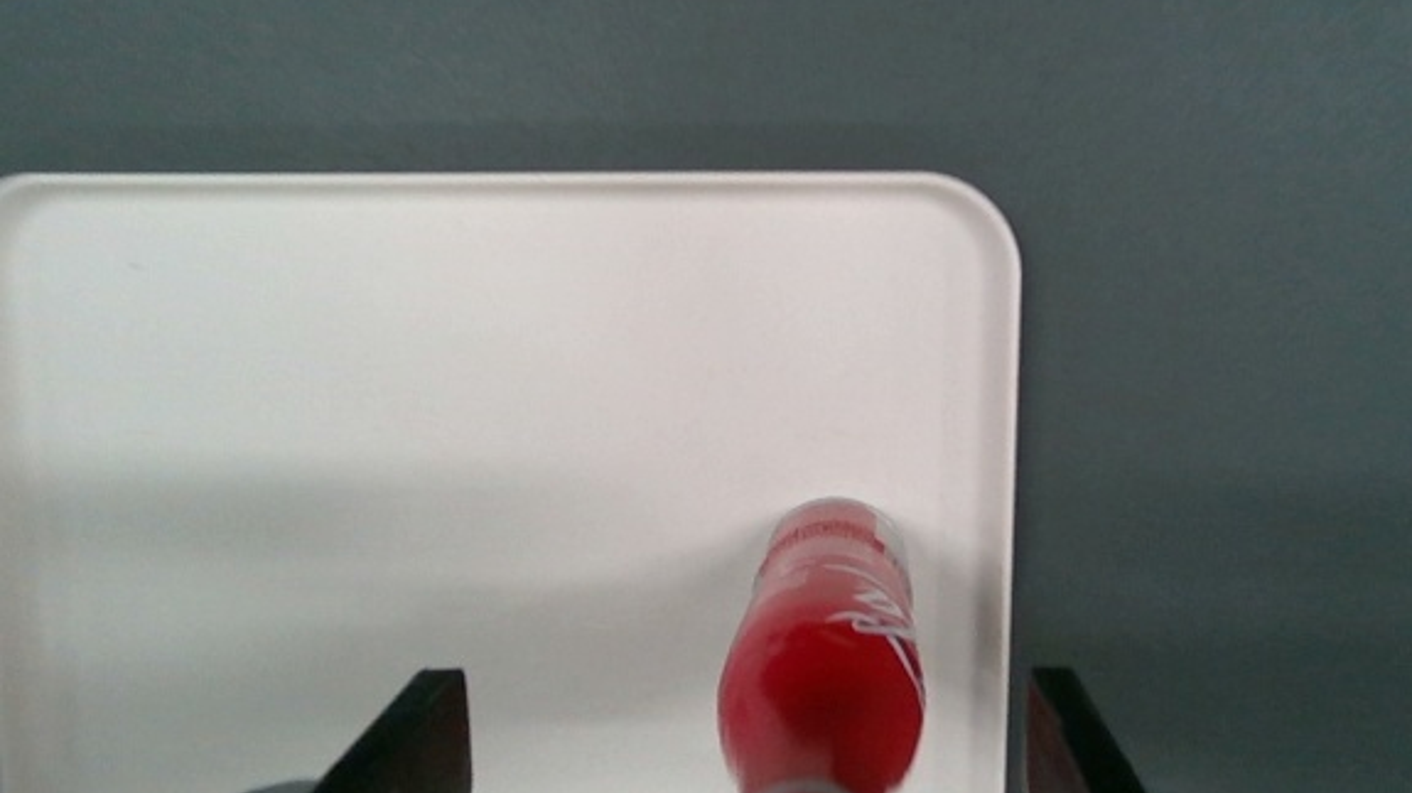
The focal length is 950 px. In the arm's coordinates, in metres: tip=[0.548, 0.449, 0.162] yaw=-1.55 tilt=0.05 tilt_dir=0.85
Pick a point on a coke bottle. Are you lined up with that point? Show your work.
Coke bottle: pixel (826, 666)
Going straight down, the gripper lands at: (792, 461)
Gap right in the picture: about 0.013 m
Gap up in the picture: about -0.019 m
Picture right, in the arm's axes = (cos(yaw), sin(yaw)) = (cos(-1.55), sin(-1.55)) = (0.021, -1.000)
Picture up, in the arm's axes = (-sin(yaw), cos(yaw)) = (1.000, 0.021)
Move = gap right * picture right + gap up * picture up = 0.013 * (0.021, -1.000) + (-0.019) * (1.000, 0.021) = (-0.019, -0.013) m
New position = tip + move = (0.548, 0.449) + (-0.019, -0.013) = (0.529, 0.436) m
Distance to move = sqrt((-0.019)^2 + (-0.013)^2) = 0.023 m
Lined up (within 0.02 m)? 0.023 >= 0.02, so no
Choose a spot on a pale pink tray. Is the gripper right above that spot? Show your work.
Pale pink tray: pixel (372, 411)
Going straight down, the gripper lands at: (792, 461)
Gap right in the picture: about -0.154 m
Gap up in the picture: about 0.021 m
Picture right, in the arm's axes = (cos(yaw), sin(yaw)) = (cos(-1.55), sin(-1.55)) = (0.021, -1.000)
Picture up, in the arm's axes = (-sin(yaw), cos(yaw)) = (1.000, 0.021)
Move = gap right * picture right + gap up * picture up = -0.154 * (0.021, -1.000) + 0.021 * (1.000, 0.021) = (0.018, 0.154) m
New position = tip + move = (0.548, 0.449) + (0.018, 0.154) = (0.566, 0.603) m
Distance to move = sqrt(0.018^2 + 0.154^2) = 0.155 m
Lined up (within 0.02 m)? 0.155 >= 0.02, so no
